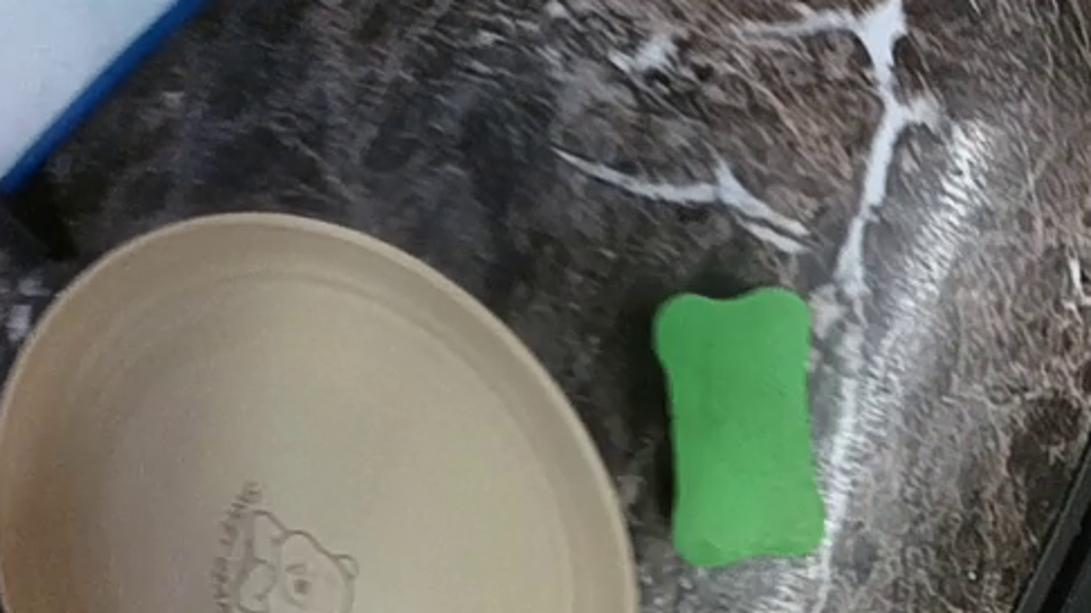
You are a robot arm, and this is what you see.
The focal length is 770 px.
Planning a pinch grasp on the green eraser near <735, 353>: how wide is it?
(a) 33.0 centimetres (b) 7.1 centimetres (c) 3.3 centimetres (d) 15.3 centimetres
c

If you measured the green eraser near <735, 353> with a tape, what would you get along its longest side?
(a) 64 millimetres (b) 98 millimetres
a

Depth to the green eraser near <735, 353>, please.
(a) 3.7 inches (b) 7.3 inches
b

